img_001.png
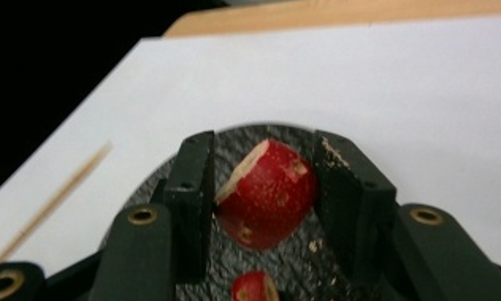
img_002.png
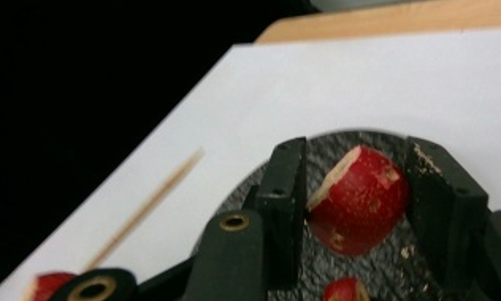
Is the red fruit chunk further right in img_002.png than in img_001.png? yes
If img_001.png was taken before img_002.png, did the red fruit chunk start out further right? no
